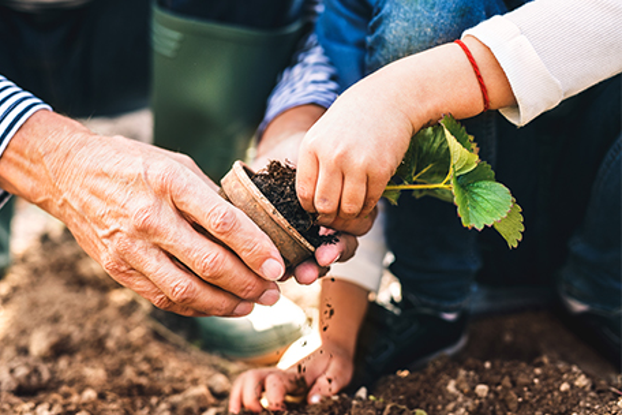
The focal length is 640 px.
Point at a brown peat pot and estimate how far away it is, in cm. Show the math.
Pixel: (265, 215)
Endpoints: (228, 172), (304, 260)
Span in pixels = sqrt((304 - 228)^2 + (260 - 172)^2) = 116 px
Actual span: about 7.7 cm
Depth = focal length * actual span / span in pixels = 640 * 7.7 / 116 = 42.5 cm
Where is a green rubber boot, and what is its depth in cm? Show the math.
Pixel: (220, 135)
Endpoints: (203, 21), (255, 362)
Span in pixels = sqrt((255 - 203)^2 + (362 - 21)^2) = 345 px
Actual span: about 39.3 cm
Depth = focal length * actual span / span in pixels = 640 * 39.3 / 345 = 72.9 cm
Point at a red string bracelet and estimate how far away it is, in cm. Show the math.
Pixel: (476, 73)
Endpoints: (460, 40), (489, 108)
Span in pixels = sqrt((489 - 460)^2 + (108 - 40)^2) = 74 px
Actual span: about 4.7 cm
Depth = focal length * actual span / span in pixels = 640 * 4.7 / 74 = 40.6 cm
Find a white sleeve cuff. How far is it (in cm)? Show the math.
Pixel: (520, 70)
Endpoints: (491, 18), (543, 111)
Span in pixels = sqrt((543 - 491)^2 + (111 - 18)^2) = 107 px
Actual span: about 6.7 cm
Depth = focal length * actual span / span in pixels = 640 * 6.7 / 107 = 40.1 cm
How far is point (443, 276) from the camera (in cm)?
60.5
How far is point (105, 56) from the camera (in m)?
0.802
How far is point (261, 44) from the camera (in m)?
0.713
